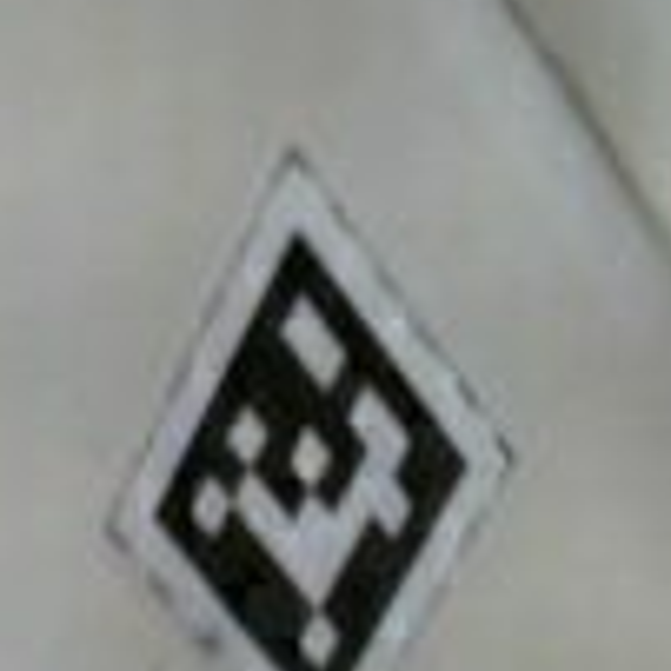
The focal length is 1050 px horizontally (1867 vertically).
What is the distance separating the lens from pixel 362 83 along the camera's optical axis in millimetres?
89

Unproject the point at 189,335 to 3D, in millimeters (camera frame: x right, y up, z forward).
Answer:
(-13, 0, 93)

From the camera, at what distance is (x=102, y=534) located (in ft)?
0.319

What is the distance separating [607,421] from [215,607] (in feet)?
0.124

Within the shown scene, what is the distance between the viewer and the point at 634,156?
0.123 m

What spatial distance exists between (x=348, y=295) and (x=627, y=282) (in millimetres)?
25

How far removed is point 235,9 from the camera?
8.7 cm

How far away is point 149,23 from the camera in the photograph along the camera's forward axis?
0.286 ft

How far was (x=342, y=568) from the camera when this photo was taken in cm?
9.9

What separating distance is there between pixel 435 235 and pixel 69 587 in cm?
3.8

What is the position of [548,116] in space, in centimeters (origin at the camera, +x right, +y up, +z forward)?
(1.8, 1.1, 9.0)

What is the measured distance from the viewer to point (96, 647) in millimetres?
100

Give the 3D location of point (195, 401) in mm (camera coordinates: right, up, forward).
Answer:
(-13, -3, 95)

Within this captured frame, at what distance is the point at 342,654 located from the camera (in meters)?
0.101

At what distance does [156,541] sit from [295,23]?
0.100 ft

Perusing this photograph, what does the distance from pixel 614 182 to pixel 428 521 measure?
0.080ft

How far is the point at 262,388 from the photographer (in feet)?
0.311
